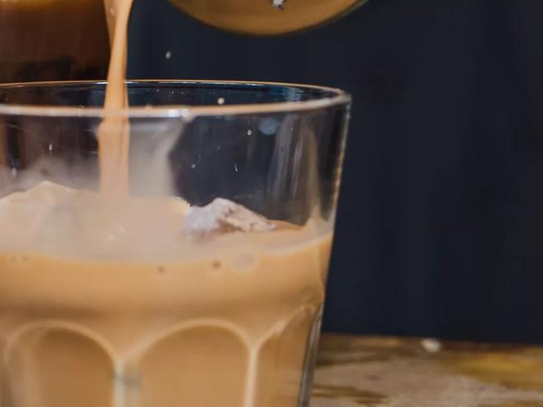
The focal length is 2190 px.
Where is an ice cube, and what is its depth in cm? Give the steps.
Location: (223, 220)
Opposite edges: (182, 222), (276, 223)
Size in the image = sqrt((276 - 182)**2 + (223 - 222)**2) = 94 px
Actual size ~ 1.9 cm
Distance from the camera = focal length * actual size / size in the image = 2190 * 1.9 / 94 = 44.3 cm
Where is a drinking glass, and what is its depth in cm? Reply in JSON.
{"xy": [137, 313], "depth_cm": 44.3}
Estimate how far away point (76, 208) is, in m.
0.446
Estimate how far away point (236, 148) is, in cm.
44.7
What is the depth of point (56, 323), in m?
0.448
